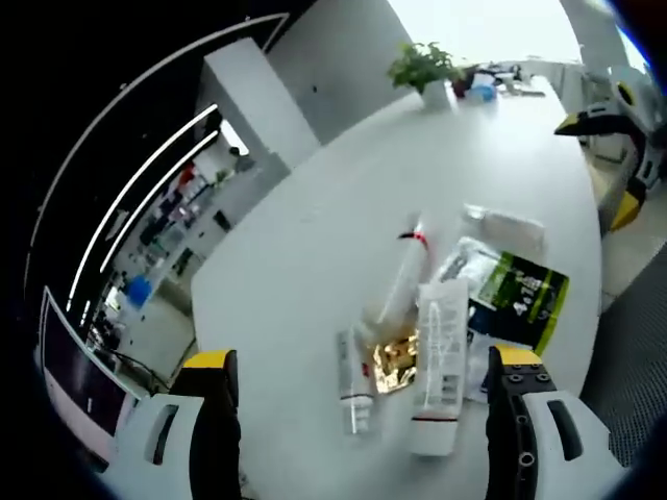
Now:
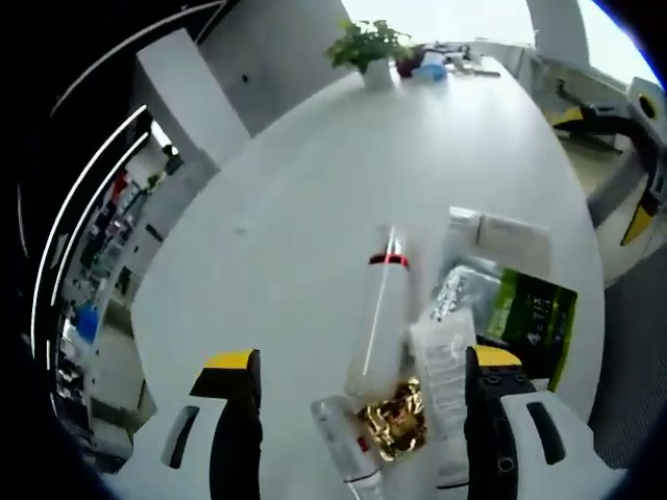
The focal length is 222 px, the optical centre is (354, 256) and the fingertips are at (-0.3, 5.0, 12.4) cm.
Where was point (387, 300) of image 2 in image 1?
[408, 266]
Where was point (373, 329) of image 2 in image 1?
[395, 285]
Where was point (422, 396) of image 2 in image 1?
[418, 338]
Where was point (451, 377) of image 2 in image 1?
[443, 325]
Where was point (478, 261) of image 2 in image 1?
[482, 245]
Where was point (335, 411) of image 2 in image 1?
[352, 338]
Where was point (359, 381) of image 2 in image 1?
[376, 323]
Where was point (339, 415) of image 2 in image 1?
[354, 341]
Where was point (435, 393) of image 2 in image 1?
[427, 334]
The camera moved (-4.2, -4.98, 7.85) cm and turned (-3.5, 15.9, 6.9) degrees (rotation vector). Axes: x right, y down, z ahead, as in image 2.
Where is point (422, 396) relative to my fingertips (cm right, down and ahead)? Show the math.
In image 1: (418, 338)
Lens distortion: too large to triangulate
Estimated depth ≈ 14.5 cm
Right of the camera ≈ 5.4 cm
Down from the camera ≈ 11.1 cm
From the fingertips = (right, down, depth) − fingertips = (5.4, 11.1, 14.5) − (-0.3, 5.0, 12.4) = (5.7, 6.1, 2.1) cm
If I closed now, would that point be between the fingertips? no
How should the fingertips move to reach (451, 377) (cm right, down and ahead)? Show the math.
In image 1: (443, 325)
Lens distortion: too large to triangulate
Estimated depth ≈ 14.2 cm
Right of the camera ≈ 7.6 cm
Down from the camera ≈ 9.4 cm
From the fingertips = (right, down, depth) − fingertips = (7.6, 9.4, 14.2) − (-0.3, 5.0, 12.4) = (7.9, 4.4, 1.8) cm
If I closed now, would that point be between the fingertips? no
